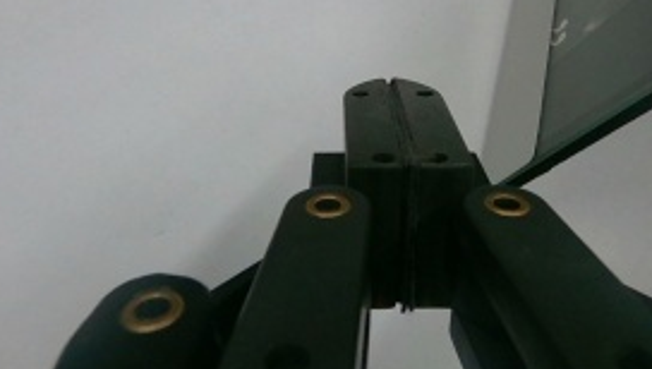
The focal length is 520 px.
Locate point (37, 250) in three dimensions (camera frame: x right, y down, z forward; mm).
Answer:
(-77, 17, 144)

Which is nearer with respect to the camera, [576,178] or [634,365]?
[634,365]

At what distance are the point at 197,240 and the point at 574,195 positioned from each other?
0.115 meters

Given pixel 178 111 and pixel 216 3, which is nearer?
pixel 178 111

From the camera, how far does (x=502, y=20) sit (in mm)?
193

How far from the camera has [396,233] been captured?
8.8 centimetres

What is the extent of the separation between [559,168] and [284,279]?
13.0 cm

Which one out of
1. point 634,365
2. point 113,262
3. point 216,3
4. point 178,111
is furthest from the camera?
point 216,3

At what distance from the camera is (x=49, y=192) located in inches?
5.96

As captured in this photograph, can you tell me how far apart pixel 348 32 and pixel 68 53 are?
0.312 ft

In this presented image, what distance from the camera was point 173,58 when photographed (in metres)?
0.176

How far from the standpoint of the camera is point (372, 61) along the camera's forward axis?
181 millimetres

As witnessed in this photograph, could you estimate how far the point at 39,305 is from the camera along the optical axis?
0.138 m

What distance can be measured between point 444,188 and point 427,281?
1.6 centimetres

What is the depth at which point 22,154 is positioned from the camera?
6.16 inches

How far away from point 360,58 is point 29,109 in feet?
0.351

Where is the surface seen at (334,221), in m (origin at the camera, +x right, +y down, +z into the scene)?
(0.001, 0.005, 0.074)

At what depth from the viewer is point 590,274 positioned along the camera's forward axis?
0.060 m

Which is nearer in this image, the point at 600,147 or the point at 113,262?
the point at 113,262

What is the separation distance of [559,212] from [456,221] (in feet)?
0.305

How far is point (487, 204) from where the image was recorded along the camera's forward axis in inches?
2.98

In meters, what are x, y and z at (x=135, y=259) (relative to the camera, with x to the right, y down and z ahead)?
(-0.051, 0.020, 0.144)

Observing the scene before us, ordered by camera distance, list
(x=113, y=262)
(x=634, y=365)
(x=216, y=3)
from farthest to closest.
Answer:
(x=216, y=3), (x=113, y=262), (x=634, y=365)
